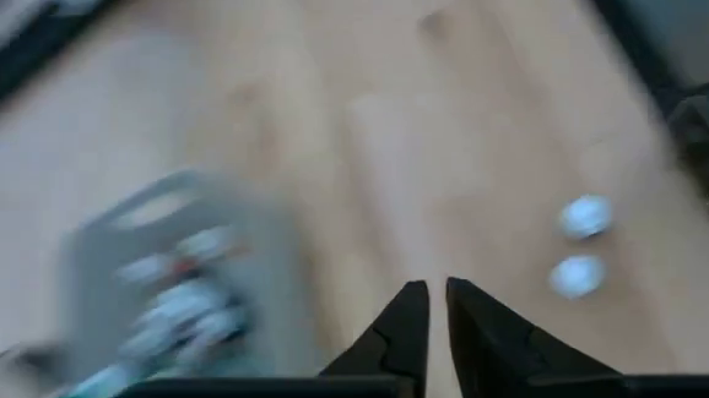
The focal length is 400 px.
Planning a pinch grasp: is the white cap @ (x=579, y=272) narrower than the 0.013 metres finger gap?

No.

Distance from camera: which is greater, the pale grey tray or the white cap @ (x=579, y=272)? Use a full sentence.

Depth comparison of the pale grey tray and the white cap @ (x=579, y=272): the farther is the pale grey tray.

